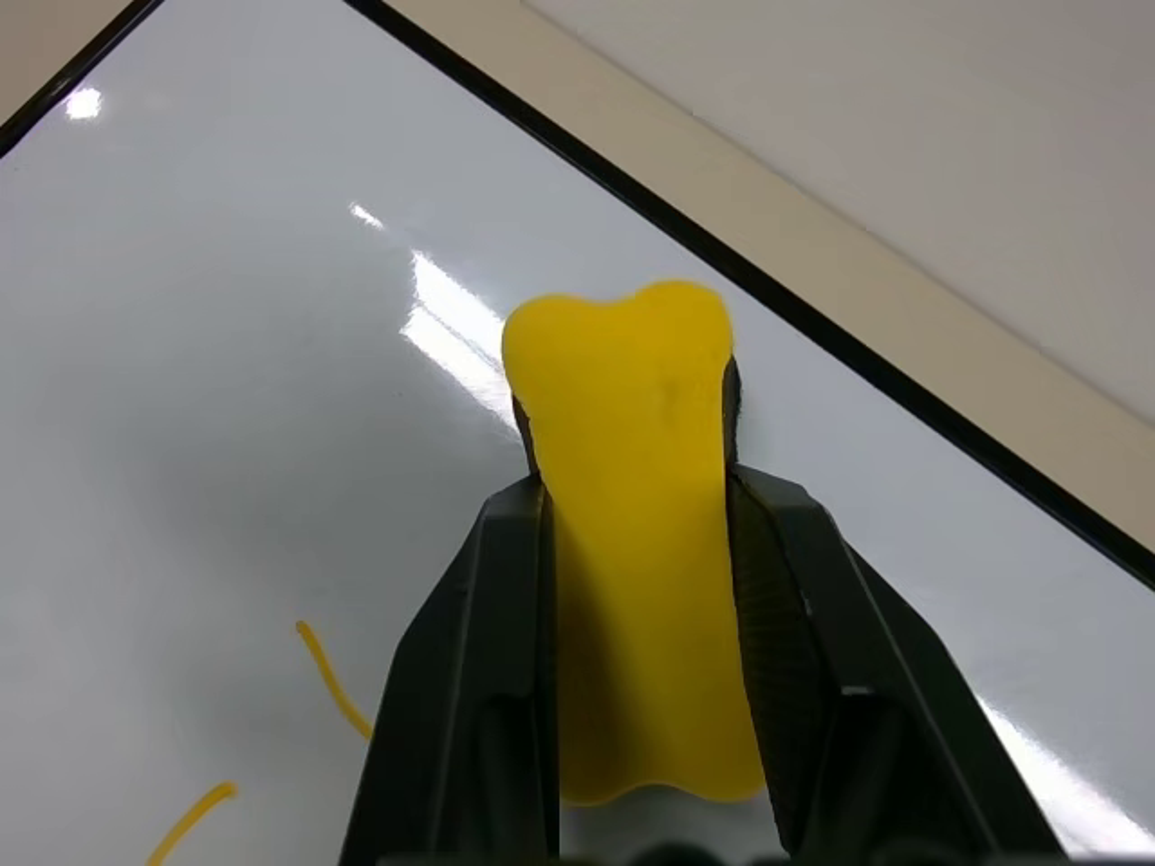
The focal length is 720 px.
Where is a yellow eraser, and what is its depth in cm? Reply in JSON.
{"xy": [636, 543], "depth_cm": 9.2}
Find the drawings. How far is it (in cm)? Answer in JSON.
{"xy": [327, 677], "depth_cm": 11.6}
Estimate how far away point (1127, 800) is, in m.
0.10
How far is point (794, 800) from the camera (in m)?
0.07
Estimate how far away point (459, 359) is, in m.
0.13
